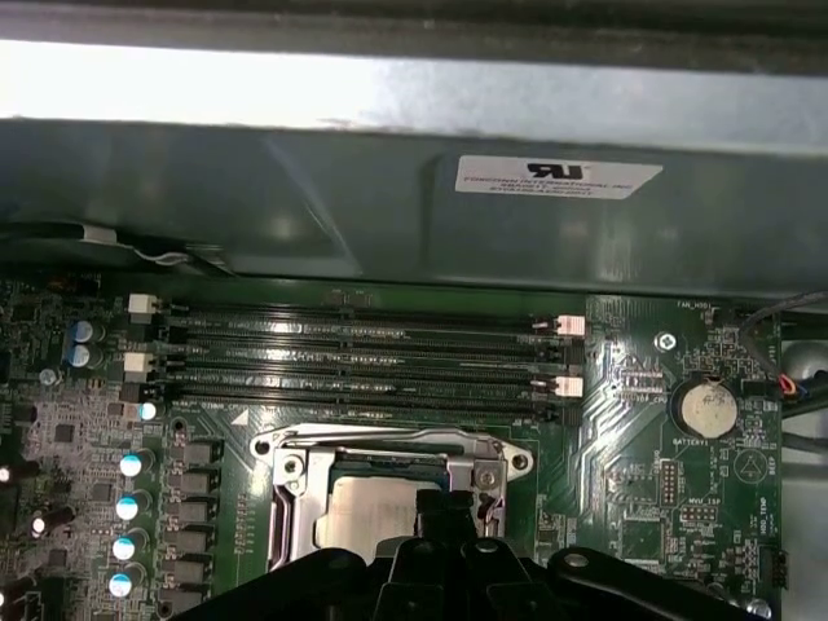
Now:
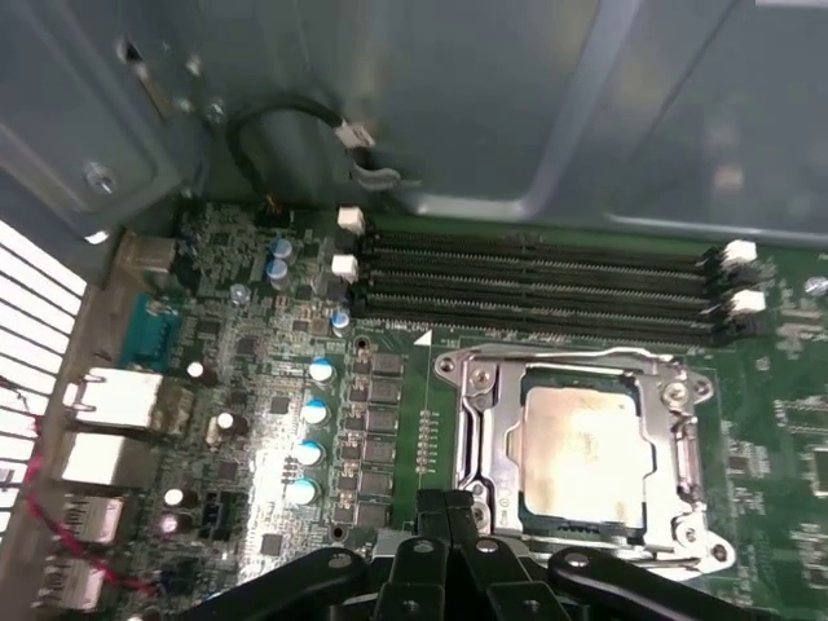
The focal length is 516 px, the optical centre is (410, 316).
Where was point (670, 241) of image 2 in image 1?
[510, 296]
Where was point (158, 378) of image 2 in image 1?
out of view
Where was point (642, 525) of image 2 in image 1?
hidden
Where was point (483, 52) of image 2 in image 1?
[182, 201]
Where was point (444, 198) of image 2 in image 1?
[256, 259]
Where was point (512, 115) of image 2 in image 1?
[267, 229]
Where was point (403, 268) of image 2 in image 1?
[215, 344]
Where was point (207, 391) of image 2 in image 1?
[31, 481]
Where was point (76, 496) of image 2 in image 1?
out of view
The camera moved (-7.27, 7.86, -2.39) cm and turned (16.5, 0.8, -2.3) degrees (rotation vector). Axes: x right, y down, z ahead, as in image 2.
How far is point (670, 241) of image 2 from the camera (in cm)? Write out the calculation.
Same point in image 1: (510, 296)
Lens distortion: small
Corrected for the turn = (510, 296) rotated by (-16.5, -0.8, 2.3) degrees = (503, 451)
Disparity in y = 451 − 241 = 210 px
Pixels from centre = 451 − 316 = 135 px
Depth = (focal length × move down − pixels from centre × move ahead) ÷ disparity = (516 × 7.86 − 135 × (-2.39)) ÷ 210 = (4055.76 − (-322.65)) ÷ 210 = 4378.41 ÷ 210 = 20.8 cm
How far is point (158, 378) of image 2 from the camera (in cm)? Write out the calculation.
Same point in image 1: out of view, so can't triangulate
Estimated depth ≈ 15.7 cm
